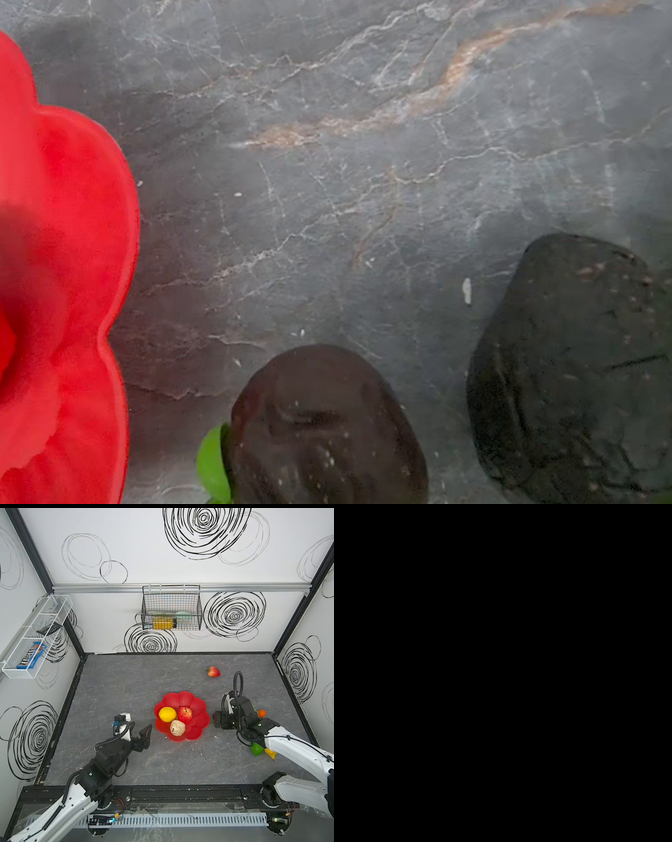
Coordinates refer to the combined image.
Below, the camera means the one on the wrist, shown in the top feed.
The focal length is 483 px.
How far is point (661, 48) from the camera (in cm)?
18.3
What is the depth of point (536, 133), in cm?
18.5
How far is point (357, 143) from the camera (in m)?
0.20
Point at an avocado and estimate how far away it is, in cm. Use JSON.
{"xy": [588, 389], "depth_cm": 11.3}
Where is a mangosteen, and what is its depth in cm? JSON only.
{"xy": [325, 457], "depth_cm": 12.0}
